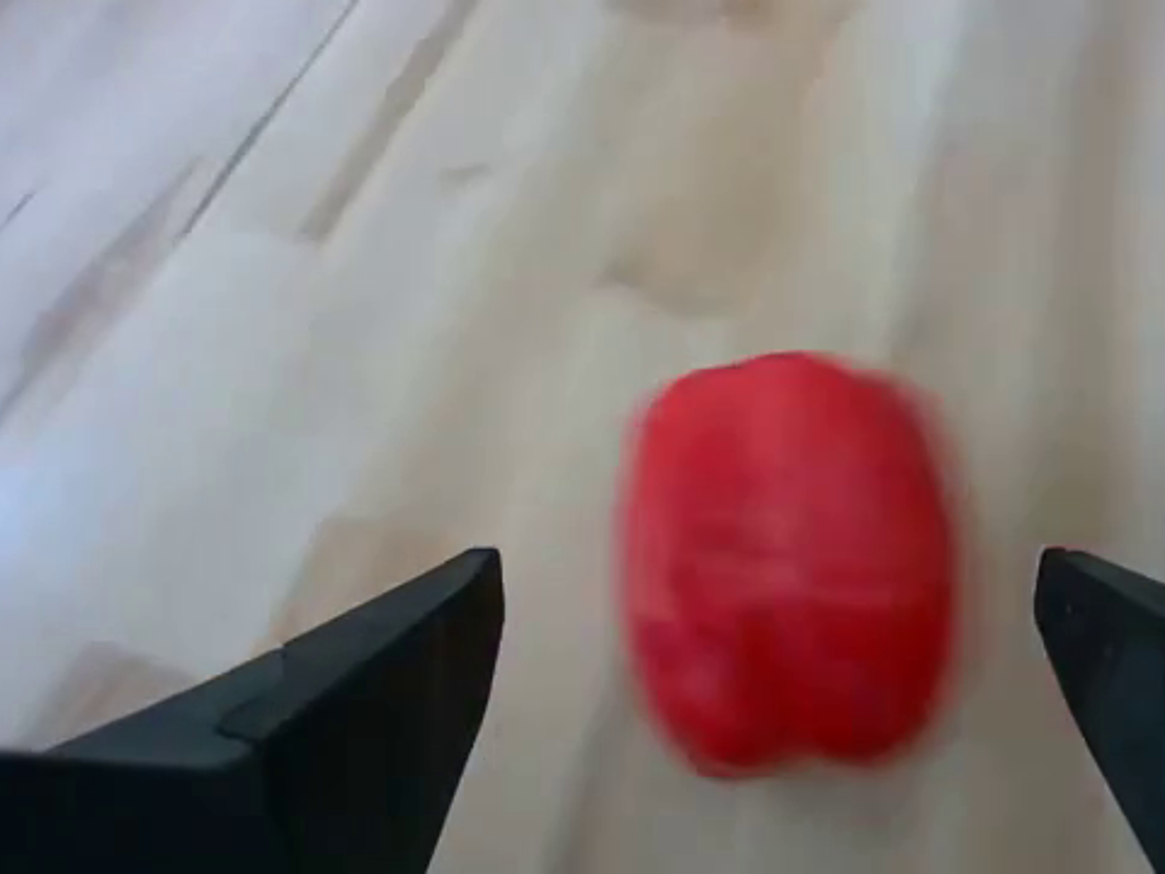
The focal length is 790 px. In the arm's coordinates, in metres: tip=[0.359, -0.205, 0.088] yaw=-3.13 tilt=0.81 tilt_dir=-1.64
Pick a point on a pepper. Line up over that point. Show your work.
Pepper: pixel (794, 559)
Going straight down, the gripper lands at: (734, 658)
Error right in the picture ≈ 0.012 m
Error up in the picture ≈ 0.019 m
Picture right, in the arm's axes = (cos(yaw), sin(yaw)) = (cos(-3.13), sin(-3.13)) = (-1.000, -0.012)
Picture up, in the arm's axes = (-sin(yaw), cos(yaw)) = (0.012, -1.000)
Move = error right · picture right + error up · picture up = 0.012 · (-1.000, -0.012) + 0.019 · (0.012, -1.000) = (-0.012, -0.019) m
Goal = tip + move = (0.359, -0.205) + (-0.012, -0.019) = (0.347, -0.224) m
Distance to move = √((-0.012)² + (-0.019)²) = 0.022 m
Lined up before the move (within 0.02 m)? 0.022 ≥ 0.02, so no
